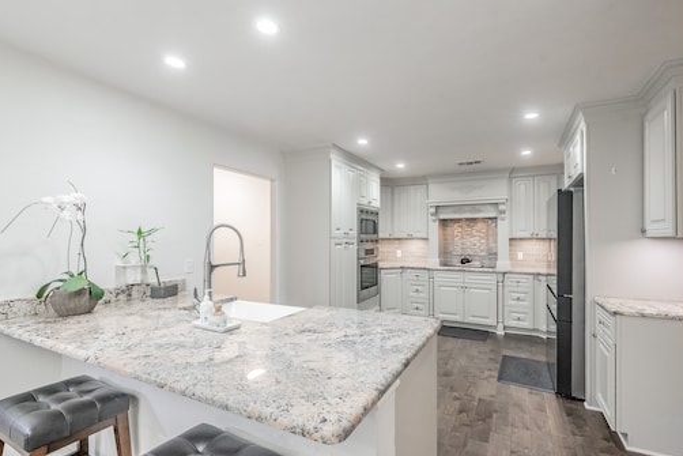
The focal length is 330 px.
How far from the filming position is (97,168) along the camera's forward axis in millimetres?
2354

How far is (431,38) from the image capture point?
1.79 metres

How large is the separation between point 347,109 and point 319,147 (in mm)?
1092

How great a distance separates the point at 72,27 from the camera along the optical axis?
6.04ft

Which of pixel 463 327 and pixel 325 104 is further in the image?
pixel 463 327

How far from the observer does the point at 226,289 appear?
4636 mm

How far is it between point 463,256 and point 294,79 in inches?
163

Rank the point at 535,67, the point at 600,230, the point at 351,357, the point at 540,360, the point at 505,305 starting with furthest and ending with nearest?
the point at 505,305, the point at 540,360, the point at 600,230, the point at 535,67, the point at 351,357

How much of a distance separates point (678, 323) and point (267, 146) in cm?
383

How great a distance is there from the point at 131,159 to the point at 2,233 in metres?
0.87

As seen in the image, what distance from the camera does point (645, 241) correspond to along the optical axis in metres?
2.27

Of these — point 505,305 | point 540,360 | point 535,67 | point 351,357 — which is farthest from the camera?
point 505,305

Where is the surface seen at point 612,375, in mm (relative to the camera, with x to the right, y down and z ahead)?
(1799, 973, 1950)

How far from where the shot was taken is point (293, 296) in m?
3.95

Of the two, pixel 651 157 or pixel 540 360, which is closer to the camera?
pixel 651 157

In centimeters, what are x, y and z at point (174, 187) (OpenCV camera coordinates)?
(-136, -32, 285)

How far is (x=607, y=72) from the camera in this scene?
2033mm

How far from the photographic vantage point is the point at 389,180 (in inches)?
228

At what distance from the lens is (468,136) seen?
11.2 feet

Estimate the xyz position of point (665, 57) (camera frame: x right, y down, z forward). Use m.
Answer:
(1.94, -1.01, 1.85)

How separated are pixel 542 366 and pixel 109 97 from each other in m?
4.53

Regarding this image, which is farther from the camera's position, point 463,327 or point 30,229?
point 463,327

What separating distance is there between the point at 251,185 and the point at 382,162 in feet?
6.01
